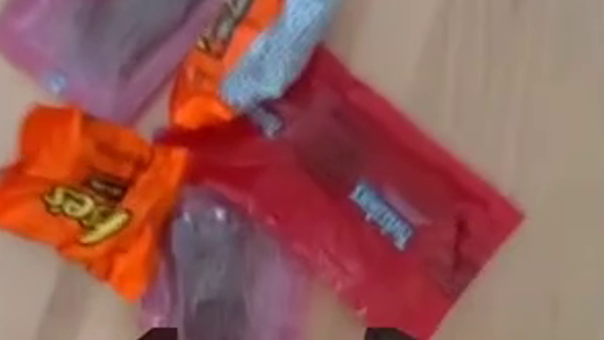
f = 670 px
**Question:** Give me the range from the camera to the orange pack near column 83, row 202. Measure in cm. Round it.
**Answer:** 20

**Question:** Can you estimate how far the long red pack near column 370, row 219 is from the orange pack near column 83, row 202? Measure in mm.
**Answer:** 94

